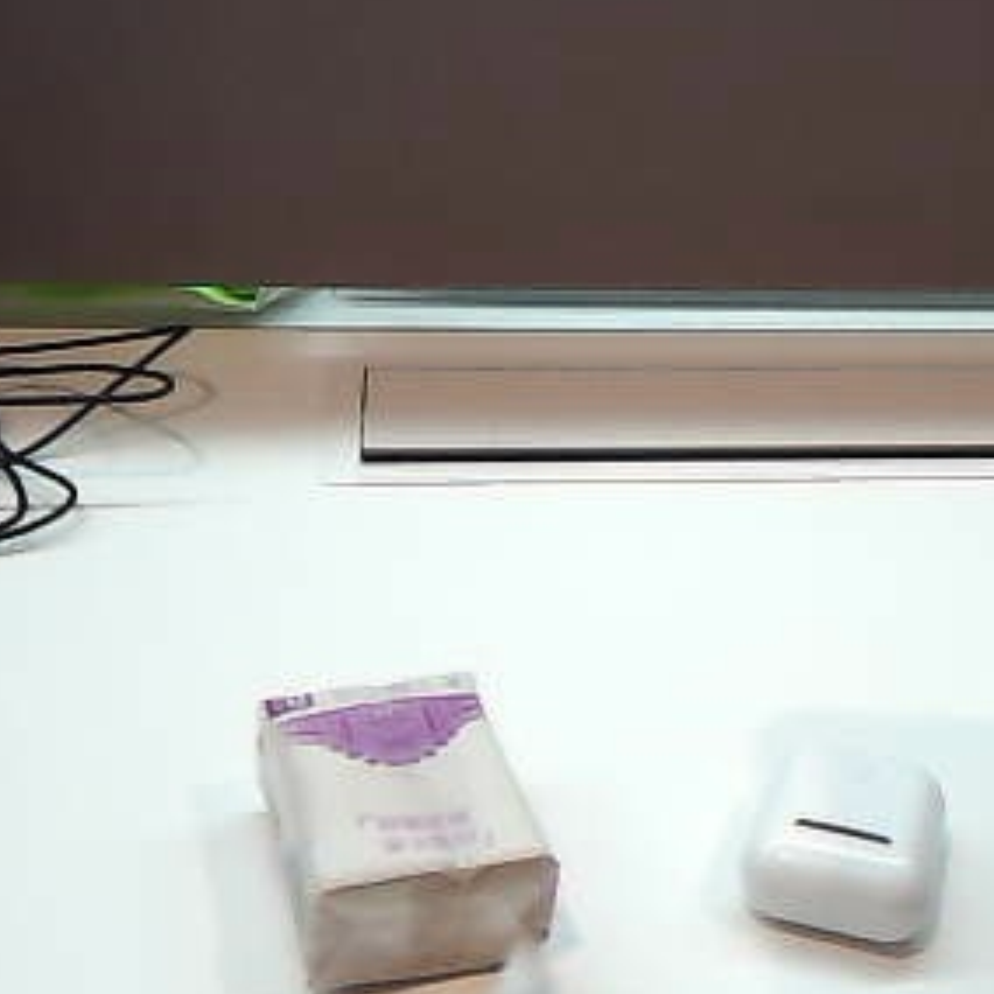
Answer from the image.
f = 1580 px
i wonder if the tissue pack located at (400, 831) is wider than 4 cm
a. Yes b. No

a

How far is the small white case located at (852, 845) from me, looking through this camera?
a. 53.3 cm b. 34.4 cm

b

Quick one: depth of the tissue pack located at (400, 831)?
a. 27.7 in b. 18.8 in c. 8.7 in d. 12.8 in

d

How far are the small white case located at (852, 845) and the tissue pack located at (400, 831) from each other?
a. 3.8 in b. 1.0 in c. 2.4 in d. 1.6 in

a

